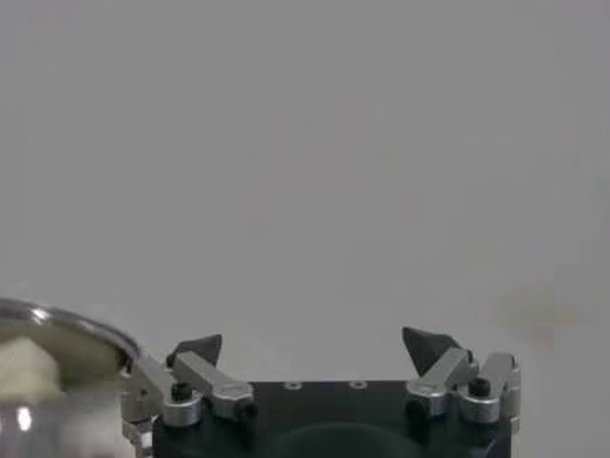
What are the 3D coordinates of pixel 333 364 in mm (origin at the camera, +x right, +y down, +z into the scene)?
(40, 187, 625)

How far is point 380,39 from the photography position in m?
0.66

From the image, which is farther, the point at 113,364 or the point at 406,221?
the point at 406,221

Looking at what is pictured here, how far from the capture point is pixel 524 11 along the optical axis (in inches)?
24.73

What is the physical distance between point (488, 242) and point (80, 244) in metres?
0.64

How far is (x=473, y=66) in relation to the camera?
2.082ft

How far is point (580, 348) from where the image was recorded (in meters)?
0.58

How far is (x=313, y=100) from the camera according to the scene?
67.4 cm

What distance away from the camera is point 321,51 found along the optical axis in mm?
679

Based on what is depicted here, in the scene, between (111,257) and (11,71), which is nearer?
(111,257)

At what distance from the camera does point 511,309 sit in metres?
0.59

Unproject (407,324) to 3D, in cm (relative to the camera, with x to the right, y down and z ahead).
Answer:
(13.9, 12.9, 61.4)

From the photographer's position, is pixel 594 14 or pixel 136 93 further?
pixel 136 93

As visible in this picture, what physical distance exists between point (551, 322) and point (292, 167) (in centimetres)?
40.7

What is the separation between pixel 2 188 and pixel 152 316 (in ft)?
1.25

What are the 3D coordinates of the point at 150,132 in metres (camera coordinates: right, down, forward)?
(-0.261, -0.162, 0.755)

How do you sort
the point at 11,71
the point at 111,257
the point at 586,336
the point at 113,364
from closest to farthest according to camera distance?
1. the point at 113,364
2. the point at 586,336
3. the point at 111,257
4. the point at 11,71

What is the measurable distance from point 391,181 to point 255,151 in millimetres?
212

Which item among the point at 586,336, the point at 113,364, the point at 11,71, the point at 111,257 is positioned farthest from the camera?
the point at 11,71

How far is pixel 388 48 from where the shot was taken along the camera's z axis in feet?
2.15

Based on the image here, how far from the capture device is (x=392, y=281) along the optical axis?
0.62 meters

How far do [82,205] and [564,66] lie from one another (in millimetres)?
761

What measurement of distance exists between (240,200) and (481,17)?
1.426ft
